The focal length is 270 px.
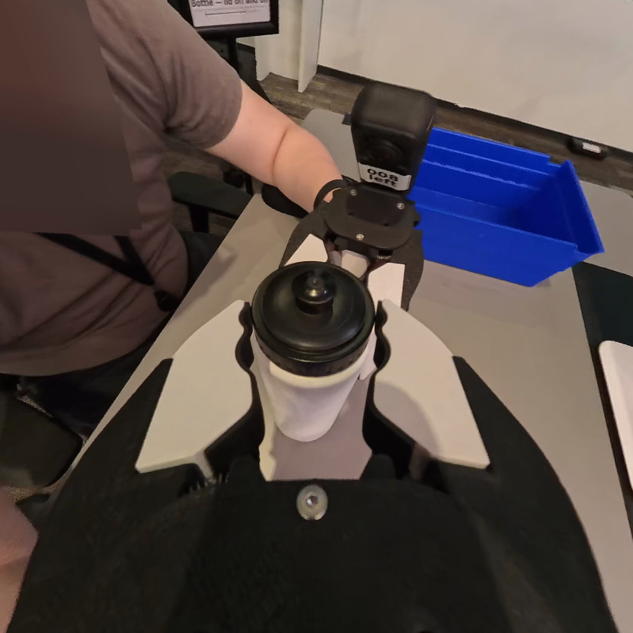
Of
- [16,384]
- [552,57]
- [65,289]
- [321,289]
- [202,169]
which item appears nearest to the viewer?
[321,289]

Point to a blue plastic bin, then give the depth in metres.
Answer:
(507,212), 0.523 metres

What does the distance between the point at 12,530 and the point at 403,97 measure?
40.2 cm

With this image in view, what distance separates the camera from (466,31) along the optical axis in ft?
6.30

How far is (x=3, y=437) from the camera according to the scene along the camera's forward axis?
13.85 inches

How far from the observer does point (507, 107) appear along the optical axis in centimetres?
219.5

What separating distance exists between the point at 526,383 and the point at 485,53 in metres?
2.80

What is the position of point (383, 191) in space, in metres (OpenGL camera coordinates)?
(0.056, 0.103, -0.219)

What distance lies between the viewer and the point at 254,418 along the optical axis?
72mm

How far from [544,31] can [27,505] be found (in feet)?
10.84

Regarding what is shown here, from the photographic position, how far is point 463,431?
2.65 inches

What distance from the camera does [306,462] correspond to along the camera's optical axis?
28.6cm

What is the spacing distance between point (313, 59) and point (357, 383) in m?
2.88

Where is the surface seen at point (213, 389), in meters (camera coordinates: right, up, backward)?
(-0.031, -0.022, -0.079)

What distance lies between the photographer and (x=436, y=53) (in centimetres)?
205.6

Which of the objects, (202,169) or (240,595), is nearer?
(240,595)

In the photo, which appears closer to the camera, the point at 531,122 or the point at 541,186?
the point at 541,186

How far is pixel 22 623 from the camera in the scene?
0.131 feet

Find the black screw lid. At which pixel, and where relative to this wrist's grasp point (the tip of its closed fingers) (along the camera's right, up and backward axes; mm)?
(312, 325), offset (0, -10, 21)
